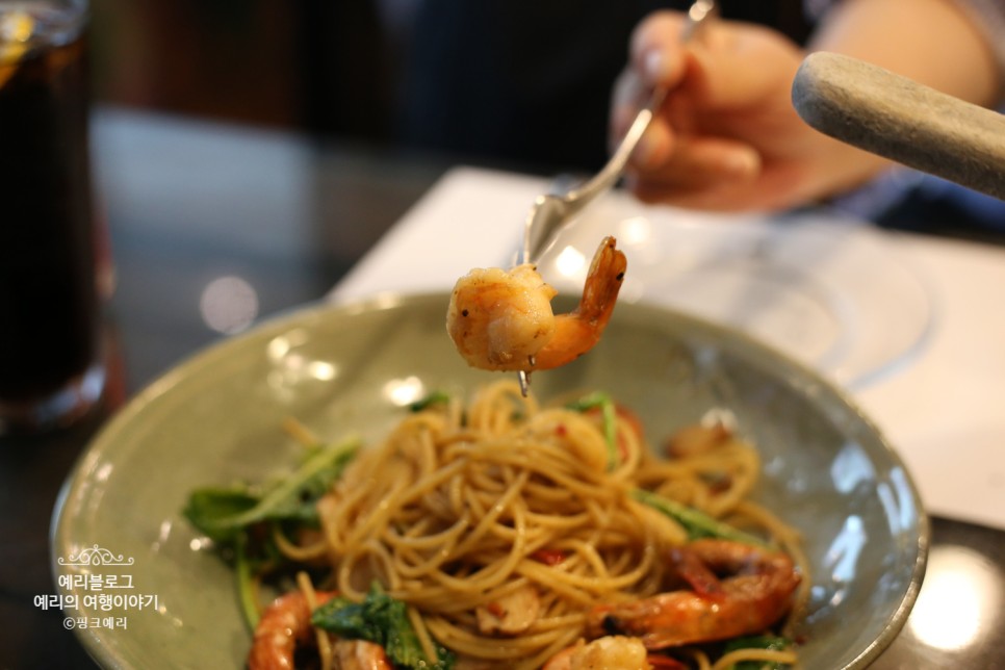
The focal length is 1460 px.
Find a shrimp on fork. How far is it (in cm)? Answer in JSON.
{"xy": [527, 314], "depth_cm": 37.2}
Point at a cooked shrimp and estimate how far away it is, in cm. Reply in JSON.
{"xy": [707, 597], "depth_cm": 41.7}
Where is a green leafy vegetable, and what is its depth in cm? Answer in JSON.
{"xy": [275, 501], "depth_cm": 46.7}
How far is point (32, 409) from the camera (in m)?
0.532
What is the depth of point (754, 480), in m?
0.481
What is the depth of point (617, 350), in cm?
51.8
